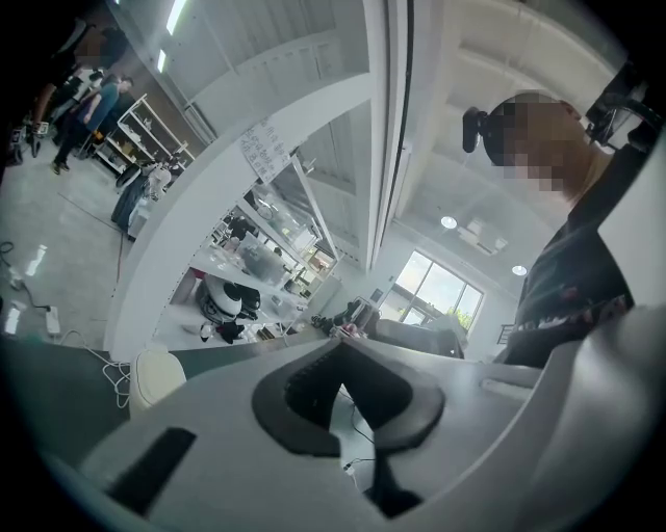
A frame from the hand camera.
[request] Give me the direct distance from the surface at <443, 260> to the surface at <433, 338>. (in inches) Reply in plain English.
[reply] Measured in 3D, the distance from the surface at <443, 260> to the surface at <433, 338> is 224.7 in.
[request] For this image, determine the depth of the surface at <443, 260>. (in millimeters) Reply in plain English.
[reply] From the viewpoint of this photo, the surface at <443, 260> is 4684 mm away.
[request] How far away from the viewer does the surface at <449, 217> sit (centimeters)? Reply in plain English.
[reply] The z-distance from the camera to the surface at <449, 217> is 389.8 cm.
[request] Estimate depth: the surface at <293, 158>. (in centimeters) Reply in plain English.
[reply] Seen from the camera, the surface at <293, 158> lies at a depth of 85.7 cm.
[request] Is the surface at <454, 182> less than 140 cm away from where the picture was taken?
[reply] No
